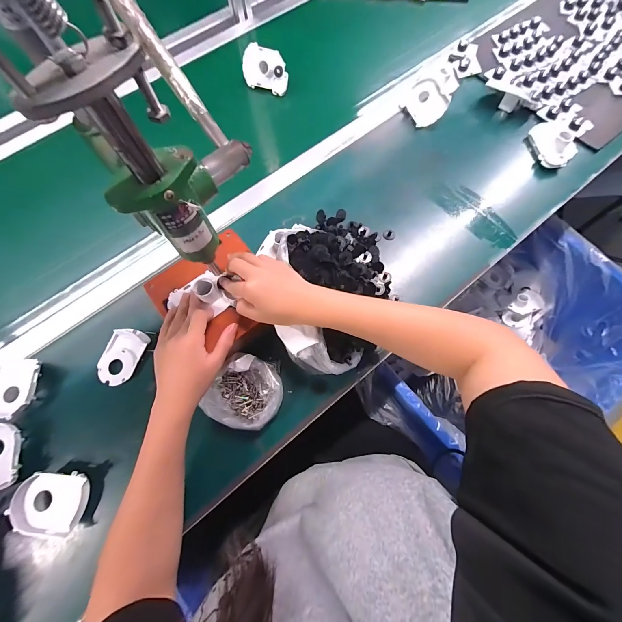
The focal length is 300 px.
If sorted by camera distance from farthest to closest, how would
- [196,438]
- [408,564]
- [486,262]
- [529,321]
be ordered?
[529,321] > [486,262] > [196,438] > [408,564]

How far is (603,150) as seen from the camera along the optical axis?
0.554 metres

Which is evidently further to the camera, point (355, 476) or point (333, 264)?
point (333, 264)

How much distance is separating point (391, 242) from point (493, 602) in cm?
44.6

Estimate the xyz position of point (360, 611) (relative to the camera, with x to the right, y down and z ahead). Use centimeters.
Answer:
(3.3, 19.9, 19.9)

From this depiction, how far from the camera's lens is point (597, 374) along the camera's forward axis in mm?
626

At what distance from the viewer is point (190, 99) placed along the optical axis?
0.916ft

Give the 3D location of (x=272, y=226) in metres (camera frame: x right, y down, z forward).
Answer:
(-0.069, -0.150, 0.531)

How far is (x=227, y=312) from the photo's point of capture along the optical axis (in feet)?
1.318

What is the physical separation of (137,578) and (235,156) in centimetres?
42.3

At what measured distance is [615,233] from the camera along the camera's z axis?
1.254 meters

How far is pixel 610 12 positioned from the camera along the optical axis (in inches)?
25.90

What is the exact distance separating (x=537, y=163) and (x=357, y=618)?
702mm

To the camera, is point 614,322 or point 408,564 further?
point 614,322

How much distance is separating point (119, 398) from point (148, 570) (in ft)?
0.721

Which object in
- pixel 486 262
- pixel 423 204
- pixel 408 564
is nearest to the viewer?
pixel 408 564

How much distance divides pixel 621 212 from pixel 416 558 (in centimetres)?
173.1

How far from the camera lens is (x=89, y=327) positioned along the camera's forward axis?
18.91 inches

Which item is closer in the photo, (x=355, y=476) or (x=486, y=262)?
(x=355, y=476)

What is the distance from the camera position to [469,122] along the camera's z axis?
597mm

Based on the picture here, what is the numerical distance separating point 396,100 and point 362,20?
351mm

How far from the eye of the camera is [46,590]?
358 millimetres

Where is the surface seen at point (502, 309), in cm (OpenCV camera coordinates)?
(50.6, -0.3, 79.2)
